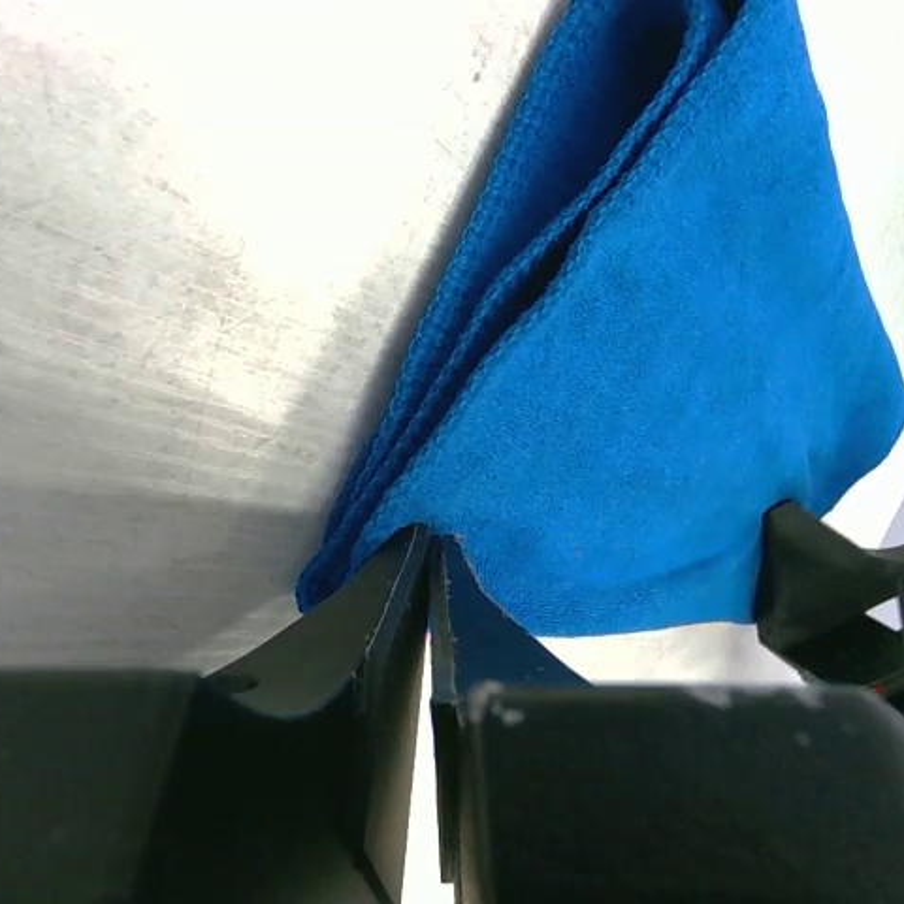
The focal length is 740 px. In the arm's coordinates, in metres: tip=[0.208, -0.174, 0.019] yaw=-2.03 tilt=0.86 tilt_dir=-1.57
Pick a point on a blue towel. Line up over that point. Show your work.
Blue towel: pixel (652, 358)
Where the gripper would land: (424, 545)
Gap right in the picture: about 0.079 m
Gap up in the picture: about 0.017 m
Picture right, in the arm's axes = (cos(yaw), sin(yaw)) = (cos(-2.03), sin(-2.03)) = (-0.443, -0.896)
Picture up, in the arm's axes = (-sin(yaw), cos(yaw)) = (0.896, -0.443)
Move = gap right * picture right + gap up * picture up = 0.079 * (-0.443, -0.896) + 0.017 * (0.896, -0.443) = (-0.020, -0.078) m
Target = tip + move = (0.208, -0.174) + (-0.020, -0.078) = (0.188, -0.252) m
Distance to move = sqrt((-0.020)^2 + (-0.078)^2) = 0.081 m
Already lined up (within 0.02 m)? 0.081 >= 0.02, so no
